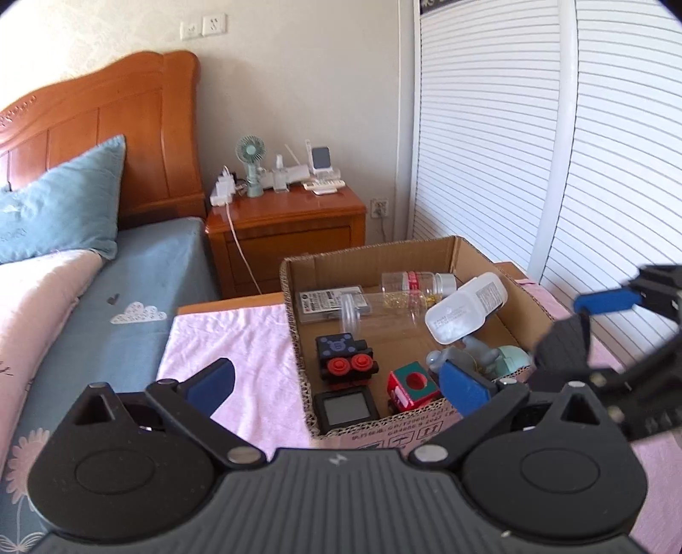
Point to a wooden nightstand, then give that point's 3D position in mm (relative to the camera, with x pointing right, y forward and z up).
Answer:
[286,222], at (-145, 887, 182)

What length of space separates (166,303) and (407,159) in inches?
43.57

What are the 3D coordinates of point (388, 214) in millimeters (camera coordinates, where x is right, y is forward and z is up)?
(237, 1418, 326)

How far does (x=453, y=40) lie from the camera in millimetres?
755

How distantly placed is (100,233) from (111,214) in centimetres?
8.7

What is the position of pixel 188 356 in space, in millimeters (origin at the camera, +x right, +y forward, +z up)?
(-180, 350, -86)

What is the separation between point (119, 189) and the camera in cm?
81.1

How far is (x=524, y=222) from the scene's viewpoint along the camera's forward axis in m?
0.709

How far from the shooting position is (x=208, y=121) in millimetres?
996

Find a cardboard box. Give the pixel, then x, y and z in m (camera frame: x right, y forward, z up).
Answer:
(375, 256), at (0.051, 0.417, 0.039)

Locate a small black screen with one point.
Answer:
(346, 410)

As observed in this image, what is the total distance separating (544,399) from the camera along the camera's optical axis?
7.8 cm

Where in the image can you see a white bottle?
(467, 313)

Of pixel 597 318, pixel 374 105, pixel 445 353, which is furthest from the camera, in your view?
pixel 374 105

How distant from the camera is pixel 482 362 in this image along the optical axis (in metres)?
0.262

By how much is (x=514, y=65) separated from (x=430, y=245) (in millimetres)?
606

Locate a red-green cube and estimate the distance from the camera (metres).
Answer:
(411, 384), 0.244 metres

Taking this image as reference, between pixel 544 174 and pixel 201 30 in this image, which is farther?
pixel 201 30

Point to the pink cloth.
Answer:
(230, 354)

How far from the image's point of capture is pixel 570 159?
1.582ft

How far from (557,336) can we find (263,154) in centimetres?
101.7

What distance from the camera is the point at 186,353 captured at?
0.355 m

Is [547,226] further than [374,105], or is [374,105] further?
[374,105]
